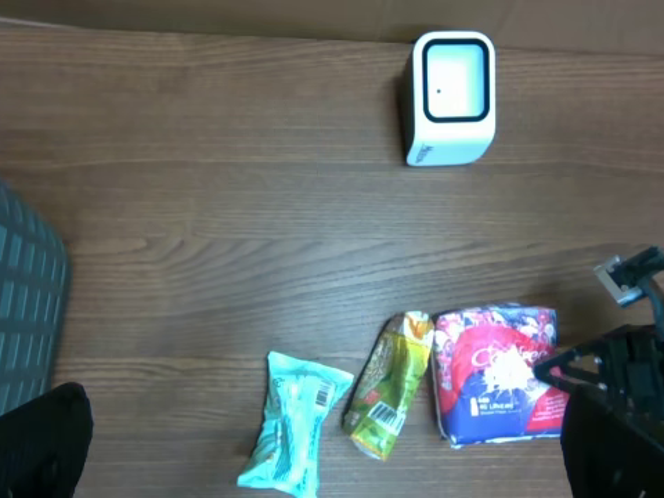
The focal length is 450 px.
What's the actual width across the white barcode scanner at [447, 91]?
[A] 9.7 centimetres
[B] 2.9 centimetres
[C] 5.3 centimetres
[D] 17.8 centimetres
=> [A] 9.7 centimetres
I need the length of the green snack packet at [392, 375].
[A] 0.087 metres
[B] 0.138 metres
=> [B] 0.138 metres
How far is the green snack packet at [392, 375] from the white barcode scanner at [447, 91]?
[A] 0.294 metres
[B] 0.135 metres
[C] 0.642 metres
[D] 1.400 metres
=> [A] 0.294 metres
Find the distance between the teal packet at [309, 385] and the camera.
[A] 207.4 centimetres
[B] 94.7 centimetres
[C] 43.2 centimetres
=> [C] 43.2 centimetres
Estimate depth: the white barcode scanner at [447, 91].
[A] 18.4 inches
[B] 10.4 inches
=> [A] 18.4 inches
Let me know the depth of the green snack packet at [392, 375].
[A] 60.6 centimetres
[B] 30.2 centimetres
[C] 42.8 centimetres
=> [C] 42.8 centimetres
